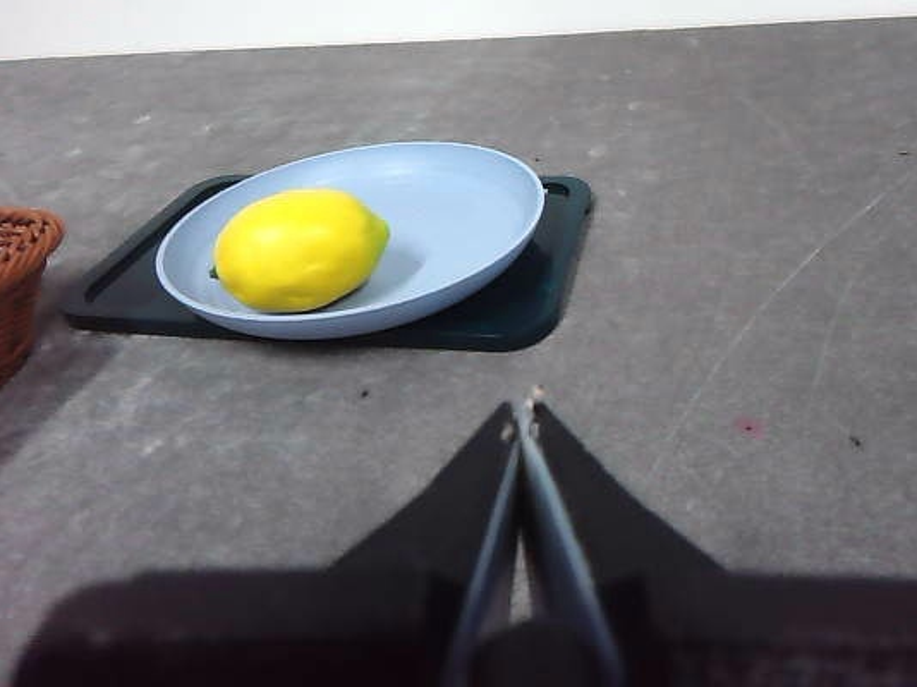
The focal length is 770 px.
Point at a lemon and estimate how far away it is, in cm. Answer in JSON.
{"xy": [296, 249], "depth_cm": 34.5}
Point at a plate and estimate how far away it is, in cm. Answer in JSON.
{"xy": [461, 205], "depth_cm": 45.0}
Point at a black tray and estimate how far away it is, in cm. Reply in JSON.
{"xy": [514, 313], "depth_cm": 36.6}
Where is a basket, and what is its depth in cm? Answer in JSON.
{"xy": [6, 241], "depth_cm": 37.9}
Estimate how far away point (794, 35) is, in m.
0.692
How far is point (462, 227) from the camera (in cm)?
43.1
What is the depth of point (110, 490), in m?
0.303
